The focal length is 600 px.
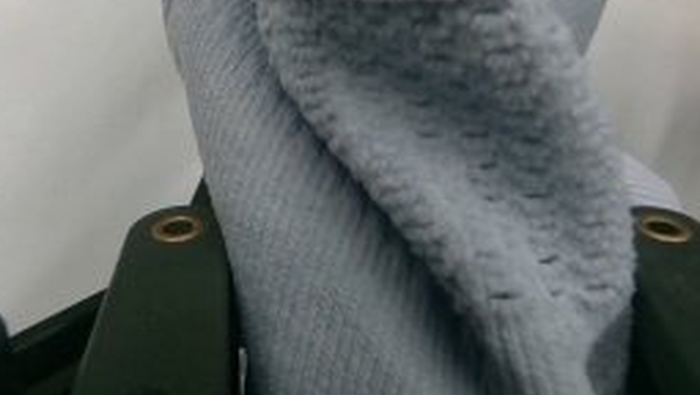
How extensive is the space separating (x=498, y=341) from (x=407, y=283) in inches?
0.45

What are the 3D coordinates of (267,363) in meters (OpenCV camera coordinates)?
(-0.009, 0.019, 0.069)

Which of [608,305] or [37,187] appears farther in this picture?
[37,187]

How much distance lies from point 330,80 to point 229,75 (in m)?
0.015

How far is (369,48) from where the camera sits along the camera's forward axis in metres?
0.067

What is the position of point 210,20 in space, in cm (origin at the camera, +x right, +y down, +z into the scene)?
(-1.9, -2.4, 7.9)

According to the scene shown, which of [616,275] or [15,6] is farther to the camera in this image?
[15,6]

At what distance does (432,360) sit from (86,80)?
0.155 metres

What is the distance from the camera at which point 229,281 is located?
0.233 ft

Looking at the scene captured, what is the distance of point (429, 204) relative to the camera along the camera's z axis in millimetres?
66

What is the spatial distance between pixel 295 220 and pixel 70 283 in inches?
4.20

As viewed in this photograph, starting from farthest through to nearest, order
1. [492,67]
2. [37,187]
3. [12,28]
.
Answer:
[12,28], [37,187], [492,67]

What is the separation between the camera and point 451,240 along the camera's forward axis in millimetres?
65

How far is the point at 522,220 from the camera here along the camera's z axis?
68 millimetres

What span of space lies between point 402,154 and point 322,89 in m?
0.013

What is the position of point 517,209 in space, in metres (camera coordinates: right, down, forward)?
(0.019, 0.001, 0.068)

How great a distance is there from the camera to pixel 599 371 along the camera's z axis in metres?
0.068

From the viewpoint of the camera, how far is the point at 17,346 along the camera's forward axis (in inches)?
2.61

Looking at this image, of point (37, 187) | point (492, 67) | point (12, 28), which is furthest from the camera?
point (12, 28)

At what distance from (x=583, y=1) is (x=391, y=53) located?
33mm

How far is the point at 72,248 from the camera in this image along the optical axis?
0.517 ft

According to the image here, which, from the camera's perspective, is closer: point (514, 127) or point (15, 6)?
point (514, 127)

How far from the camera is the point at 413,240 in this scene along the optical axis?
0.067 metres
